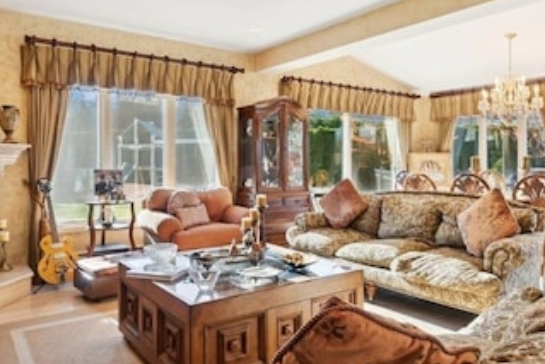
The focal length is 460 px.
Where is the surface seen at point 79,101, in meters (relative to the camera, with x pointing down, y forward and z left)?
(-0.88, 4.94, 2.07)

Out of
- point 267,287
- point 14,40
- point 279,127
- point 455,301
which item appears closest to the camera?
point 267,287

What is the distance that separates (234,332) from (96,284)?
1873 millimetres

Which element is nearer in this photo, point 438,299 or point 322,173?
point 438,299

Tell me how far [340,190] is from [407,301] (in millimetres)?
1257

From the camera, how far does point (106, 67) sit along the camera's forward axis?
489 centimetres

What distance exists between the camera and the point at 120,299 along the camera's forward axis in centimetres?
310

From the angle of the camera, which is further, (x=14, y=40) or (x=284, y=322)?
(x=14, y=40)

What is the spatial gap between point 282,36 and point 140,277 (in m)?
3.54

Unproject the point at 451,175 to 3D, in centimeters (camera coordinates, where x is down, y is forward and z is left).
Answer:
(-14, 772, -298)

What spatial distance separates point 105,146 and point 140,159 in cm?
45

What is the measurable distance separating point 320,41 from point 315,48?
0.34 feet

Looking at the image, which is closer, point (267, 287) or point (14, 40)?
point (267, 287)

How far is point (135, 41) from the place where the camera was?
16.9ft

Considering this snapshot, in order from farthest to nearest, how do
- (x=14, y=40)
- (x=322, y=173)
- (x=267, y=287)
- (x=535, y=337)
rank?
(x=322, y=173) > (x=14, y=40) > (x=267, y=287) > (x=535, y=337)

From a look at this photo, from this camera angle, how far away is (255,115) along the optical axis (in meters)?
5.70

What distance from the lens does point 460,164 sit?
7.88 metres

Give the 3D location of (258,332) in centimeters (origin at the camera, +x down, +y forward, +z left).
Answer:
(79, 256, 7)

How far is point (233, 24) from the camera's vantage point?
15.8 ft

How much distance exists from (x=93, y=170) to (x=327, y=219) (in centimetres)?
257

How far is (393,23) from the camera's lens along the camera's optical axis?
4147mm

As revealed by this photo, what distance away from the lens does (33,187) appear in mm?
4520

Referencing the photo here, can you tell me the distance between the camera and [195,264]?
2.88 metres
